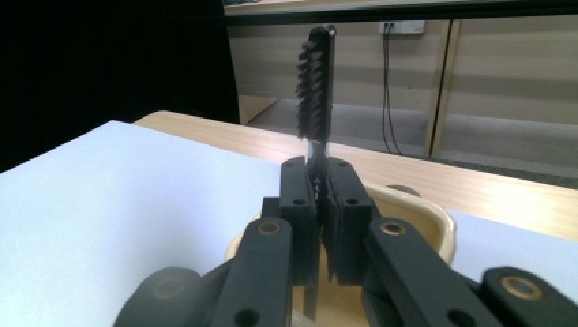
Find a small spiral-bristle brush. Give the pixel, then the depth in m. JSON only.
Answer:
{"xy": [314, 89], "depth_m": 0.087}

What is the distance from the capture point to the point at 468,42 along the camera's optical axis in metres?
1.115

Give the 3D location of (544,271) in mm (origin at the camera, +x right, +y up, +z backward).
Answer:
(187, -80, -215)

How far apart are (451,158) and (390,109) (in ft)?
1.259

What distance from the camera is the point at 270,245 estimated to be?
0.063m

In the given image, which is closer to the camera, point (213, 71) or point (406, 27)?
point (406, 27)

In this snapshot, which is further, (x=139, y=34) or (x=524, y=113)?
(x=139, y=34)

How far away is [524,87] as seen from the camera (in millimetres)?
1098

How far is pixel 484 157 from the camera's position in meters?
1.375

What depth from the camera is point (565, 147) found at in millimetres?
1214

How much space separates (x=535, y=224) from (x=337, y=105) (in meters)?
1.317

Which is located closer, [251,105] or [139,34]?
[139,34]

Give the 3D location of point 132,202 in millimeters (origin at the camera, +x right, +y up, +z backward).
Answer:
(-183, -47, -347)

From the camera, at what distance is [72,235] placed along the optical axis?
1.026ft

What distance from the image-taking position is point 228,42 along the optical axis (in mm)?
1255

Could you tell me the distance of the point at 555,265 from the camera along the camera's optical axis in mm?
219

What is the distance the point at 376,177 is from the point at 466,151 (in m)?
1.288

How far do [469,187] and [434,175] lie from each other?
3.9 centimetres
